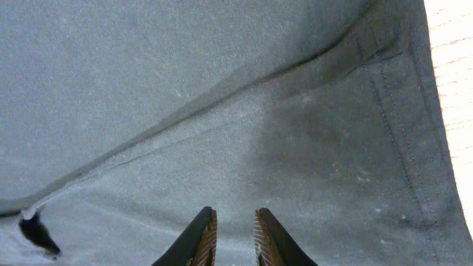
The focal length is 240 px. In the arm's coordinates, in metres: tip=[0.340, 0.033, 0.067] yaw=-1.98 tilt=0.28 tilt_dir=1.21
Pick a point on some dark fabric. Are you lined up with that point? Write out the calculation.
Dark fabric: at (309, 140)
Spot straight below the gripper: (266, 138)
Gap right in the picture ≈ 0.027 m
Gap up in the picture ≈ 0.003 m
Picture right, in the arm's axes = (cos(yaw), sin(yaw)) = (cos(-1.98), sin(-1.98)) = (-0.398, -0.917)
Picture up, in the arm's axes = (-sin(yaw), cos(yaw)) = (0.917, -0.398)
Move = gap right × picture right + gap up × picture up = 0.027 × (-0.398, -0.917) + 0.003 × (0.917, -0.398) = (-0.008, -0.026) m
Target = tip + move = (0.340, 0.033) + (-0.008, -0.026) = (0.332, 0.007) m
Length of the move = √((-0.008)² + (-0.026)²) = 0.027 m
Lined up (within 0.02 m)? 0.027 ≥ 0.02, so no
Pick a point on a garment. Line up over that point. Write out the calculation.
Garment: at (240, 106)
Spot straight below the gripper: (266, 138)
Gap right in the picture ≈ -0.019 m
Gap up in the picture ≈ 0.020 m
Picture right, in the arm's axes = (cos(yaw), sin(yaw)) = (cos(-1.98), sin(-1.98)) = (-0.398, -0.917)
Picture up, in the arm's axes = (-sin(yaw), cos(yaw)) = (0.917, -0.398)
Move = gap right × picture right + gap up × picture up = -0.019 × (-0.398, -0.917) + 0.020 × (0.917, -0.398) = (0.026, 0.009) m
Target = tip + move = (0.340, 0.033) + (0.026, 0.009) = (0.366, 0.042) m
Length of the move = √(0.026² + 0.009²) = 0.028 m
Lined up already (within 0.02 m)? 0.028 ≥ 0.02, so no
